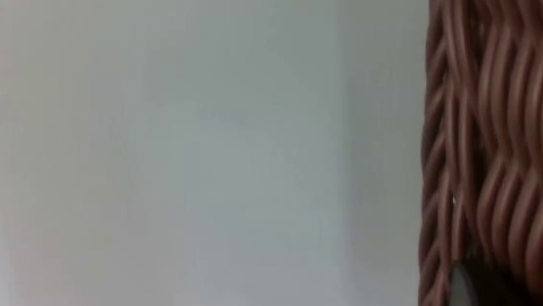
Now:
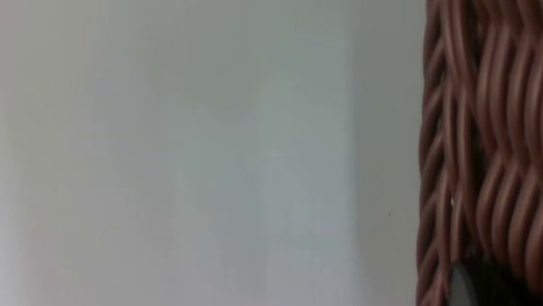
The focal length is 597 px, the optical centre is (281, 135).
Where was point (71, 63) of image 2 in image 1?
out of view
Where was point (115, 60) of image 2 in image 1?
[134, 297]
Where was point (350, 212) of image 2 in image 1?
out of view
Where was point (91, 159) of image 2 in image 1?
out of view
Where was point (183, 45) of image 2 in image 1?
[192, 277]
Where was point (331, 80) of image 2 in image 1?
[319, 289]
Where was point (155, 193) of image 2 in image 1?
out of view
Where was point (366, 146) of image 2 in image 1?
out of view
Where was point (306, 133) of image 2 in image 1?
out of view
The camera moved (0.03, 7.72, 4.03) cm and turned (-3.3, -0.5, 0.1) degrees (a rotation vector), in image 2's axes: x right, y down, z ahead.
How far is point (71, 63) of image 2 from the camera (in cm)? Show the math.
In image 1: out of view, so can't triangulate
Depth: about 20.1 cm
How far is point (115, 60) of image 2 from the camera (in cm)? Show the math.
In image 1: (134, 297)
Lens distortion: small
Corrected for the turn = (134, 297) rotated by (3.3, 0.5, -0.1) degrees = (142, 261)
Disparity in y = 261 - 60 = 201 px
Pixels from centre = 261 - 135 = 126 px
Depth = (focal length * move down - pixels from centre * move ahead) / disparity = (597 * 7.72 - 126 * 4.03) / 201 = (4608.84 - 507.78) / 201 = 4101.06 / 201 = 20.4 cm
